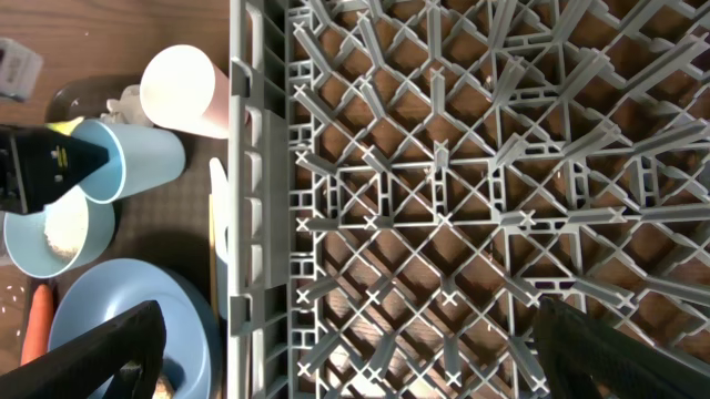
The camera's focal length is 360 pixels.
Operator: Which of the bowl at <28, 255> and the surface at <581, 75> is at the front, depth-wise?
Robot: surface at <581, 75>
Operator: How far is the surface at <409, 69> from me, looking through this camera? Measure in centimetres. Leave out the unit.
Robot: 35.0
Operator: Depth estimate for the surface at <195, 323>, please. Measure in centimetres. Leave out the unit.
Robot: 37.9
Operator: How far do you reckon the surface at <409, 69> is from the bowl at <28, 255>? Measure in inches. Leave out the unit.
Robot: 18.3
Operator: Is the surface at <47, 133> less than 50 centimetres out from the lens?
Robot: Yes
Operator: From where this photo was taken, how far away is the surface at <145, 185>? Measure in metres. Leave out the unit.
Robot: 0.358
